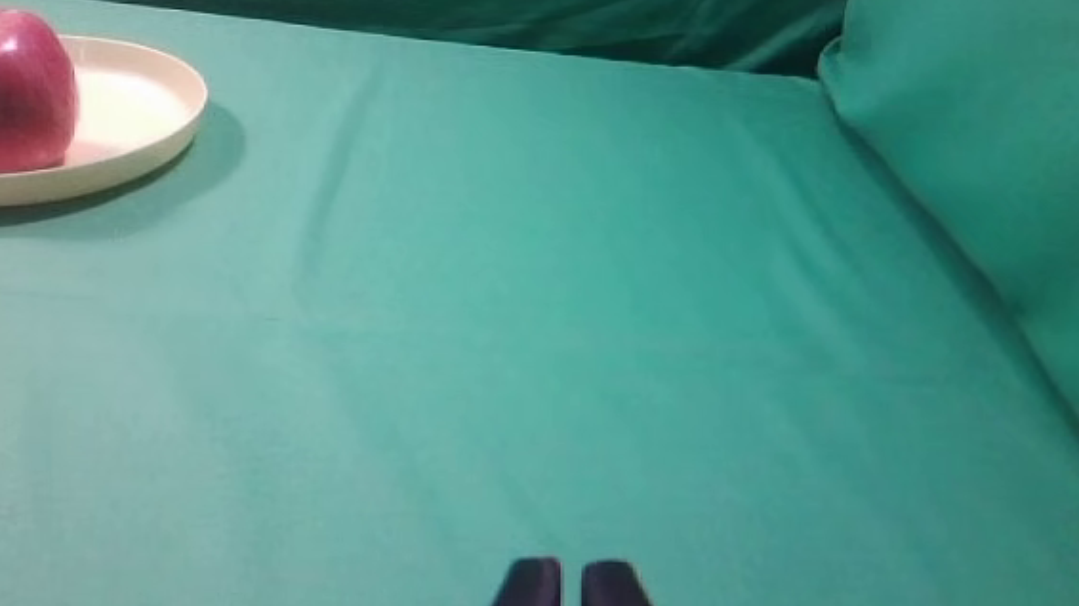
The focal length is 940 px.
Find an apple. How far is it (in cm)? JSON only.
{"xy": [18, 94], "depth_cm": 42.2}
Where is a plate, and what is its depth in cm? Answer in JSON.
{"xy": [140, 94], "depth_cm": 54.0}
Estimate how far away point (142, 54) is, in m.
0.553
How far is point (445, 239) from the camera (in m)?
0.457
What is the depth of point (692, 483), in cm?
33.8
